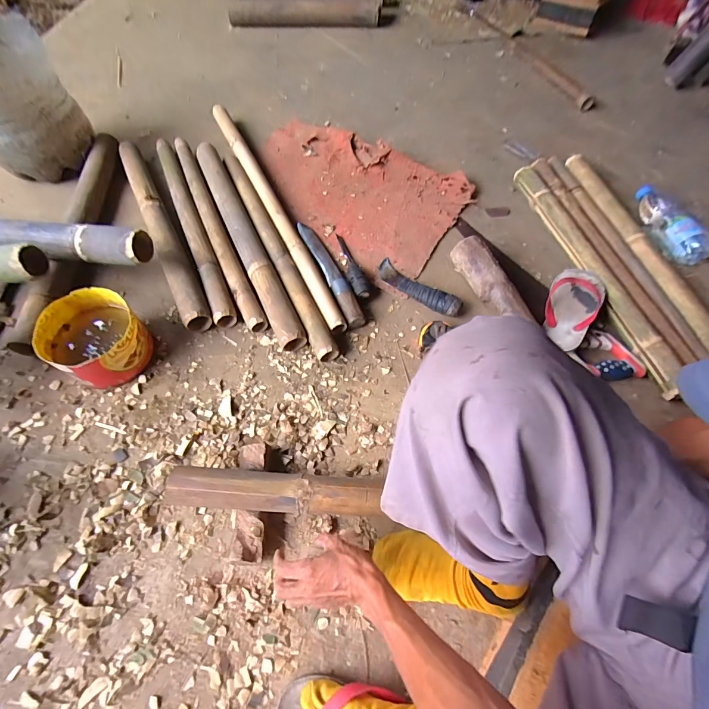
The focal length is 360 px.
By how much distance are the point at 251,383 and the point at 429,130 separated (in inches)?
35.57

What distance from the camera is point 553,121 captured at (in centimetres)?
103.7

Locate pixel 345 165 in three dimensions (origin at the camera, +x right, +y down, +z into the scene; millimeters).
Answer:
(-25, -505, 954)

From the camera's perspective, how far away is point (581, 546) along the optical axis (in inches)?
9.60

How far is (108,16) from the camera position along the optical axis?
1348 millimetres

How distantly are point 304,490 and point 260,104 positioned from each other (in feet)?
3.876

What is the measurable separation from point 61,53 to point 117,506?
1619 mm

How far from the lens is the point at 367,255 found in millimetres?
797

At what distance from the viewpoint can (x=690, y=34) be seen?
100.8cm

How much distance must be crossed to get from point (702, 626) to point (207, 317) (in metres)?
0.723

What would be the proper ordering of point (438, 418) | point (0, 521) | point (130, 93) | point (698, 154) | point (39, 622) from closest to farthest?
1. point (438, 418)
2. point (39, 622)
3. point (0, 521)
4. point (698, 154)
5. point (130, 93)

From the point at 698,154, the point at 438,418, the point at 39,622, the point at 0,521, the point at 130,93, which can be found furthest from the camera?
the point at 130,93

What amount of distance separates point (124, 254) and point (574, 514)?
29.09 inches

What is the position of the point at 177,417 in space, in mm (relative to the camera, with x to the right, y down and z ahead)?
(-304, 108, 613)

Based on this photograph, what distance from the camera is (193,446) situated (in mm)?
585

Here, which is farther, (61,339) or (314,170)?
(314,170)

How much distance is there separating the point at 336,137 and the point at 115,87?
0.754 meters

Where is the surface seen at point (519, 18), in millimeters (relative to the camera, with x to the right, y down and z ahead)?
(574, -1171, 1240)

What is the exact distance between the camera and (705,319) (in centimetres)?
67.4

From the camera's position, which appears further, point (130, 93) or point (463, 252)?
point (130, 93)

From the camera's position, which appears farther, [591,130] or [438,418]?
[591,130]

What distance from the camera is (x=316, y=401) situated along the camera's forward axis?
0.638m

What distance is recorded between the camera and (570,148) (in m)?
0.955
